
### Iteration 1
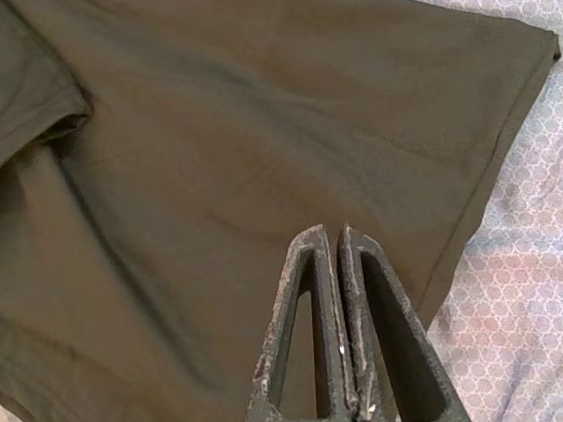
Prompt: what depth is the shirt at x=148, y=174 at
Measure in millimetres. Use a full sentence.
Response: Relative to the camera, the shirt at x=148, y=174 sits at a depth of 333 mm.

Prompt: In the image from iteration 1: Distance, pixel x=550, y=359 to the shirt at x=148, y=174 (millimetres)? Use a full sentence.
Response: As the crow flies, pixel x=550, y=359 to the shirt at x=148, y=174 is 238 mm.

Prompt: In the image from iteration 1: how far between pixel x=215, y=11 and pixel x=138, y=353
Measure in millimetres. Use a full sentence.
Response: The actual distance between pixel x=215, y=11 and pixel x=138, y=353 is close to 201 mm.


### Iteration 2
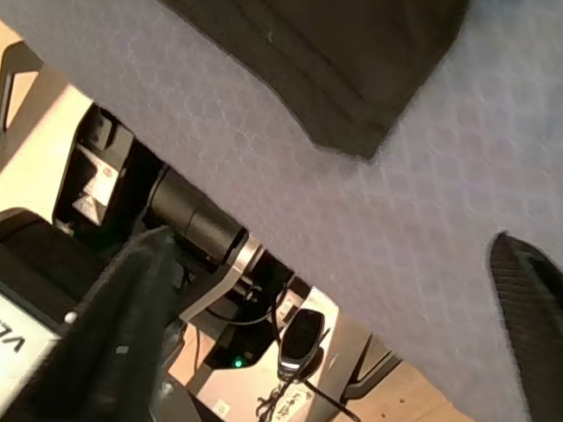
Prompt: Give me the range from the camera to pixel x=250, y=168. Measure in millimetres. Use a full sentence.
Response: The depth of pixel x=250, y=168 is 190 mm.

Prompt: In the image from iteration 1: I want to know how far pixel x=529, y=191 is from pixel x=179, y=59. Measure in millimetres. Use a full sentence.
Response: The 3D distance between pixel x=529, y=191 and pixel x=179, y=59 comes to 210 mm.

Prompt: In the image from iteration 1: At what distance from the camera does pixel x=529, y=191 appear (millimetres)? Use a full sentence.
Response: From the lens, pixel x=529, y=191 is about 266 mm away.

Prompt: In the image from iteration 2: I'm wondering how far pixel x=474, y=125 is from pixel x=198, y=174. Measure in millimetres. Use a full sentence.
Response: From pixel x=198, y=174 to pixel x=474, y=125 it is 107 mm.

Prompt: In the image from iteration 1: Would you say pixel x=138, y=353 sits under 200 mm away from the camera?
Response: no

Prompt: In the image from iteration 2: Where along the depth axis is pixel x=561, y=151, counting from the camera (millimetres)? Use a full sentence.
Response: The distance from the camera to pixel x=561, y=151 is 135 mm.

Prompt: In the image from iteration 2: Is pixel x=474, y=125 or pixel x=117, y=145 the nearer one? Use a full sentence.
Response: In the depth comparison of pixel x=474, y=125 and pixel x=117, y=145, the closer one is pixel x=474, y=125.

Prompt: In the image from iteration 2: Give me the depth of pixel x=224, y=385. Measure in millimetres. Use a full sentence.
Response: The camera sees pixel x=224, y=385 at a depth of 720 mm.

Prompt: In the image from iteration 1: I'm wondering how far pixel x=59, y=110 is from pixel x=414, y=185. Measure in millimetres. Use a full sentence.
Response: The actual distance between pixel x=414, y=185 and pixel x=59, y=110 is close to 220 mm.

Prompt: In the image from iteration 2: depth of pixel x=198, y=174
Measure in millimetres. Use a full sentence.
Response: Pixel x=198, y=174 lies at roughly 211 mm from the camera.

